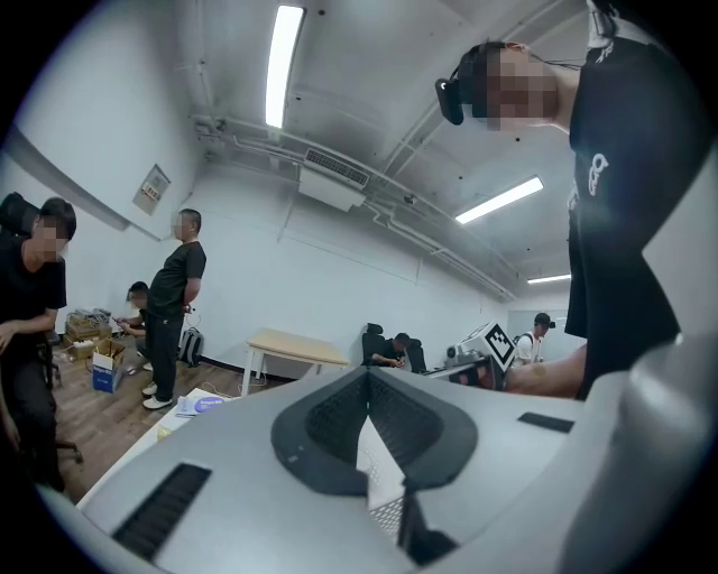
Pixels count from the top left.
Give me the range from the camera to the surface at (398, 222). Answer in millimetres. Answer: 2608
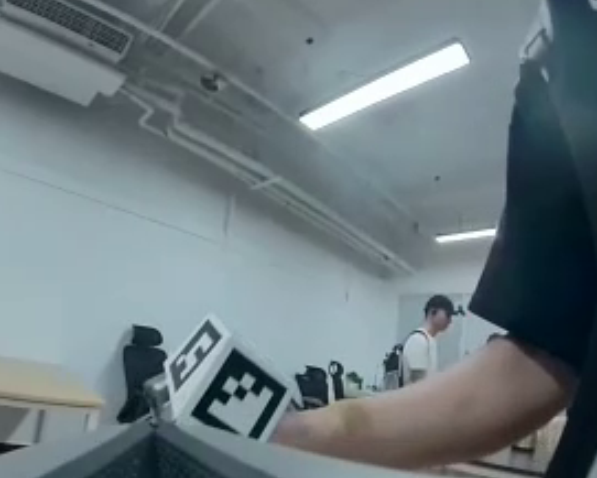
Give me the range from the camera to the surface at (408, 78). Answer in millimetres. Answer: 2187
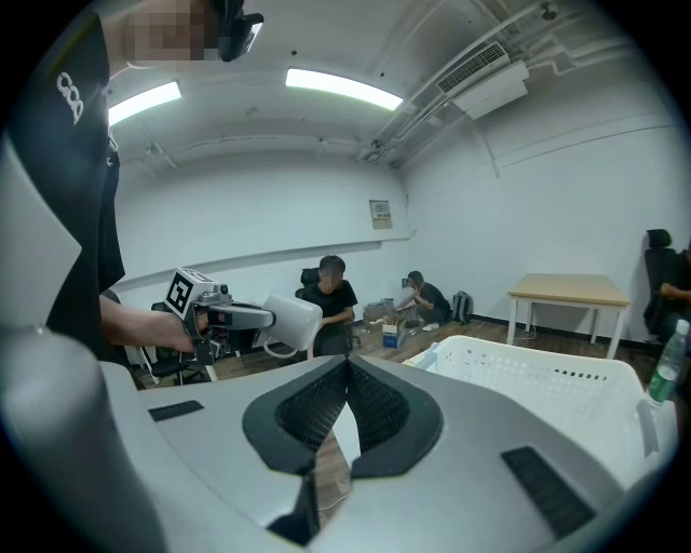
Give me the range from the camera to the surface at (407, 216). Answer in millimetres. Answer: 3124
